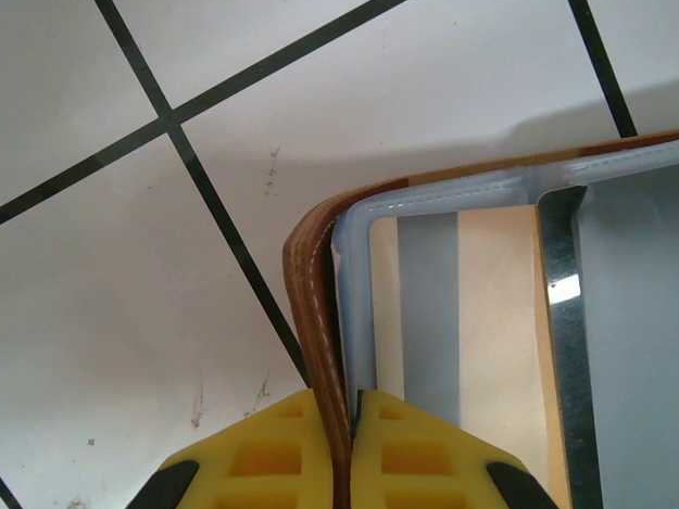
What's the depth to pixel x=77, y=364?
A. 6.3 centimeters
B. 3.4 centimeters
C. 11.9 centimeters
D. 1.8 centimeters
C
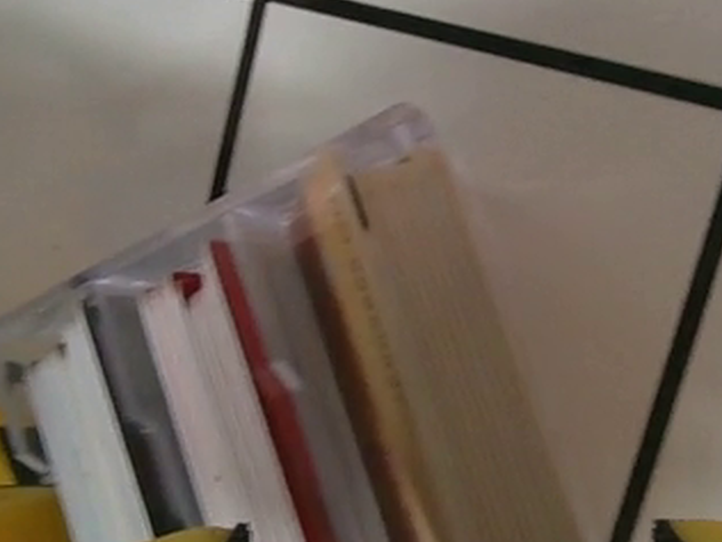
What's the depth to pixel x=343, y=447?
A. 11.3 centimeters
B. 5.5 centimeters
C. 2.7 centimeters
A
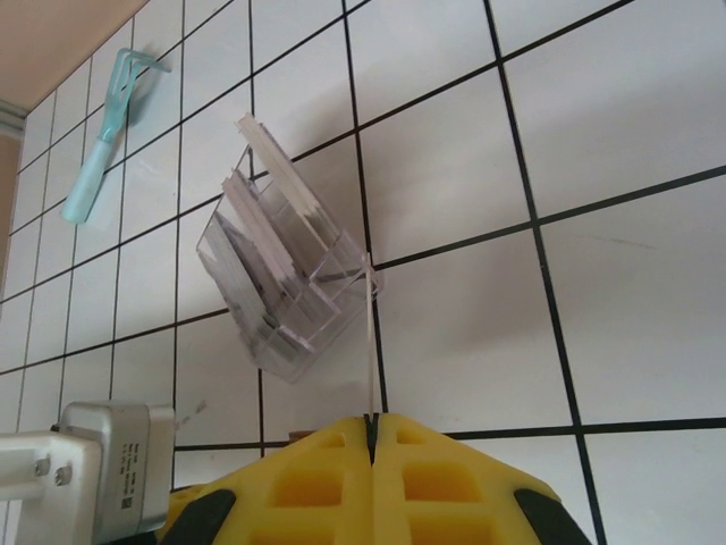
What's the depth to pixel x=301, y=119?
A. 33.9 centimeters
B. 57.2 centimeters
A
